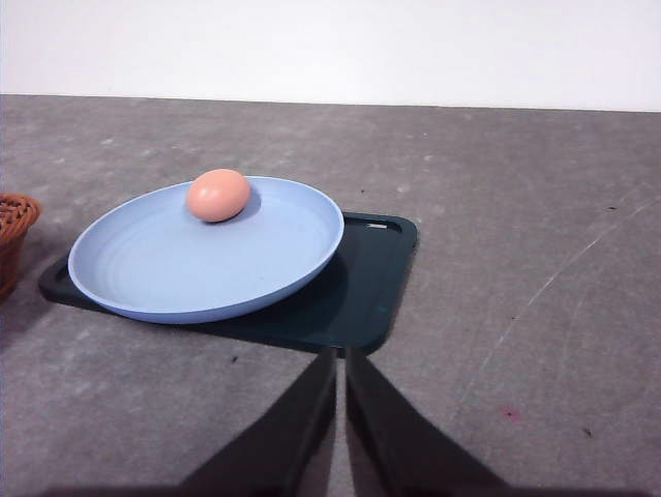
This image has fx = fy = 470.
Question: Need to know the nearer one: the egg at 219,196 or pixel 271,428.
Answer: Pixel 271,428

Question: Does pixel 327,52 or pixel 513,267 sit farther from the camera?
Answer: Pixel 327,52

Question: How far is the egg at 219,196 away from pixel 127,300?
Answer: About 117 mm

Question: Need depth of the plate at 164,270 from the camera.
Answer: About 354 mm

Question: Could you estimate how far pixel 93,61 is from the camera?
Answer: About 795 mm

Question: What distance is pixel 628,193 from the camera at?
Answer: About 437 mm

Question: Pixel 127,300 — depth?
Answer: About 321 mm

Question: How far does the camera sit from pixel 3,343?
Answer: About 310 mm

